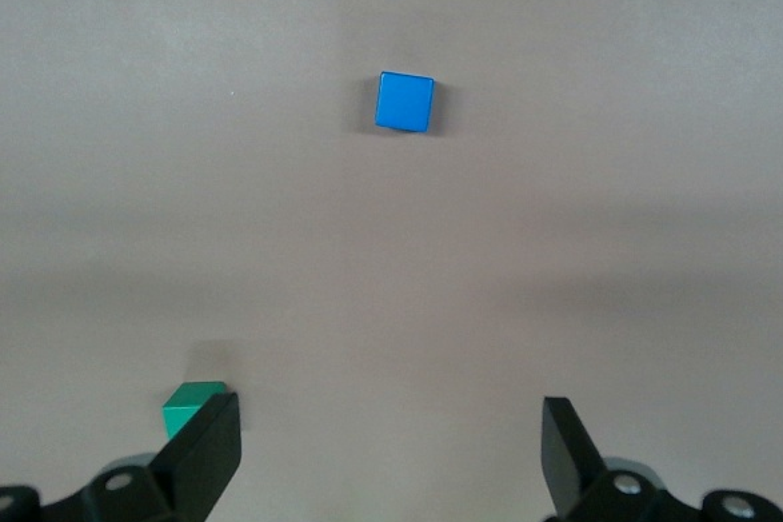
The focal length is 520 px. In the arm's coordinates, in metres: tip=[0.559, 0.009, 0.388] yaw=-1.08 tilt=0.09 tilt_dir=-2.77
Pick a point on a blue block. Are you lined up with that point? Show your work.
Blue block: at (404, 100)
Where the gripper would land: (420, 202)
Gap right in the image ≈ -0.011 m
Gap up in the image ≈ 0.105 m
Image right, in the arm's axes = (cos(yaw), sin(yaw)) = (cos(-1.08), sin(-1.08)) = (0.471, -0.882)
Image up, in the arm's axes = (-sin(yaw), cos(yaw)) = (0.882, 0.471)
Move = gap right × image right + gap up × image up = -0.011 × (0.471, -0.882) + 0.105 × (0.882, 0.471) = (0.087, 0.059) m
Goal = tip + move = (0.559, 0.009) + (0.087, 0.059) = (0.646, 0.068) m
Distance to move = √(0.087² + 0.059²) = 0.105 m
Lined up (within 0.02 m)? 0.105 ≥ 0.02, so no
